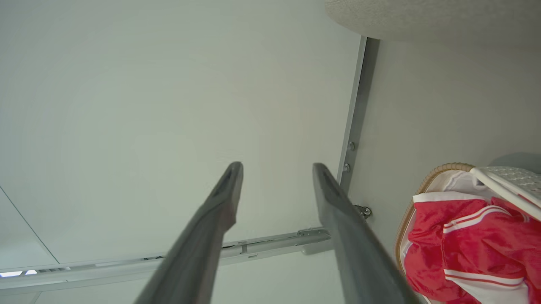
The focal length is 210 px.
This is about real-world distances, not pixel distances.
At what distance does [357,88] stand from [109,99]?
77.0cm

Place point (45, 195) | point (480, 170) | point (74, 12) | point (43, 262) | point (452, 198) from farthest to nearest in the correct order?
point (43, 262), point (45, 195), point (74, 12), point (452, 198), point (480, 170)

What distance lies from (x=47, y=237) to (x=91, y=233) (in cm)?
16.1

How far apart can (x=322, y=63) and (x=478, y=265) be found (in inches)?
23.02

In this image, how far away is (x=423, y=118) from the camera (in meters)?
0.53

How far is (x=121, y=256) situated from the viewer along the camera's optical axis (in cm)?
86.0

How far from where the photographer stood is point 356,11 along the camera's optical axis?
0.26 m

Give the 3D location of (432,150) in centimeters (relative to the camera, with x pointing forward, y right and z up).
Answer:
(51.2, 40.9, 0.2)

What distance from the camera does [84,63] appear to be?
53.4 centimetres

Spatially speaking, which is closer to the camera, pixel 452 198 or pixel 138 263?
pixel 452 198

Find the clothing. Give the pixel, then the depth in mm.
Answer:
(469, 236), 314 mm

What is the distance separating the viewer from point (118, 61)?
1.797 feet

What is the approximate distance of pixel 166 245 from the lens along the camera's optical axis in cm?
87.1

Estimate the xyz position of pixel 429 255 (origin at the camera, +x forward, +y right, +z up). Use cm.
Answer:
(35.5, 28.2, -18.4)

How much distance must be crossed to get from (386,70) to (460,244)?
0.52 m

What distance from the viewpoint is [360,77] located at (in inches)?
28.55

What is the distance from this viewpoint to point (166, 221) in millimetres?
817
